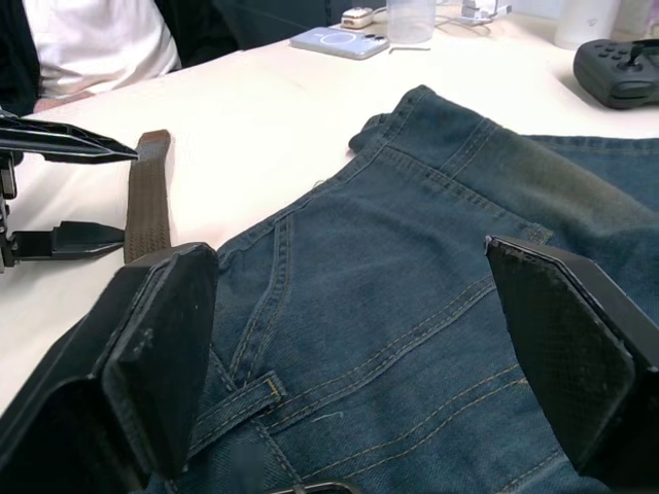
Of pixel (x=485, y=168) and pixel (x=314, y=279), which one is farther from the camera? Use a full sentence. Given pixel (x=314, y=279) and pixel (x=485, y=168), the farther one from the lens is pixel (x=485, y=168).
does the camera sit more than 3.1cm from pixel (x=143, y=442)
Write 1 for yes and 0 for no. 1
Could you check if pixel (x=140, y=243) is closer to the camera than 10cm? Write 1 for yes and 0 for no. 0
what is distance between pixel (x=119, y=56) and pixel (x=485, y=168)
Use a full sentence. Pixel (x=119, y=56) and pixel (x=485, y=168) are 92.6cm apart.
